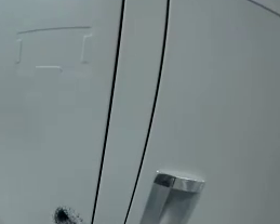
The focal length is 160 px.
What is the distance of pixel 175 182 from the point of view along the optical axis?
0.13 meters

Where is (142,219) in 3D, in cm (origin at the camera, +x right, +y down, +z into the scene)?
(0.7, 9.9, 13.4)

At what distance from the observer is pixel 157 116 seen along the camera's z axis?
5.10 inches

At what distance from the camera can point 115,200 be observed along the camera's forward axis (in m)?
0.13

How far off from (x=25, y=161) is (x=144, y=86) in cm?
12.9

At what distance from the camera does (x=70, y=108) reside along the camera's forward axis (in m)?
0.13

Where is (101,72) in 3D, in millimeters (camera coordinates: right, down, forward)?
(-28, -30, 125)

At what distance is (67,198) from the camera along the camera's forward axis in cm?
13.0

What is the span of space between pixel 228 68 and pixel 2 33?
192 mm

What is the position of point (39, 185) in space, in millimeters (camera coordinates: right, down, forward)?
(-97, 70, 128)

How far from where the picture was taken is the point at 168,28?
0.412ft

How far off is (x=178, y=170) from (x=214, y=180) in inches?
1.36

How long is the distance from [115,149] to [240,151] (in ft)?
0.35

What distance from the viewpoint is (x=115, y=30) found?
124mm

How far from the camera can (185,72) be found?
12.8cm

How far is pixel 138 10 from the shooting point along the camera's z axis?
12.4cm

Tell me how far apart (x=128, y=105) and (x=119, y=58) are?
35 mm
